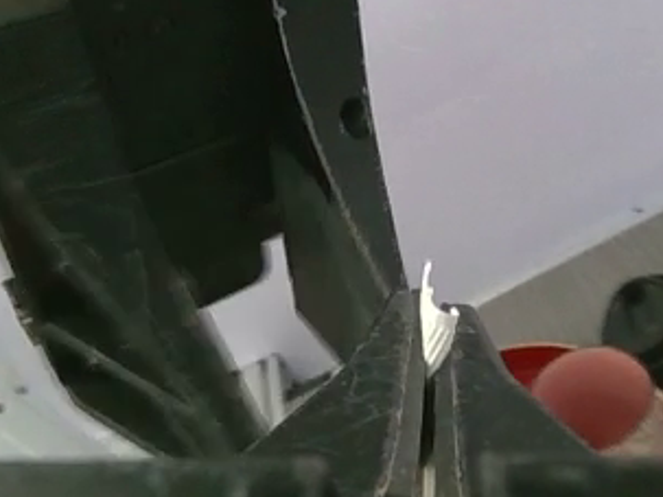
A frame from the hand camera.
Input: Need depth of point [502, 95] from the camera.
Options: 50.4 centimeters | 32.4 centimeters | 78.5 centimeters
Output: 78.5 centimeters
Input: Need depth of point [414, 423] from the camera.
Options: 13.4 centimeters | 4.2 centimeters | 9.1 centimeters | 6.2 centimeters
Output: 9.1 centimeters
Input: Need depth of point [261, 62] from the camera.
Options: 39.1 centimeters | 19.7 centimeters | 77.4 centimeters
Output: 19.7 centimeters
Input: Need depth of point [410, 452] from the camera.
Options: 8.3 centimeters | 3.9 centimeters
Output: 8.3 centimeters
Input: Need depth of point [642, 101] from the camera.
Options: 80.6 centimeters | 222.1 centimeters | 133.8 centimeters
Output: 80.6 centimeters
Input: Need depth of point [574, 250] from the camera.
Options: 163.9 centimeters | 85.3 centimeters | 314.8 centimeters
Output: 85.3 centimeters
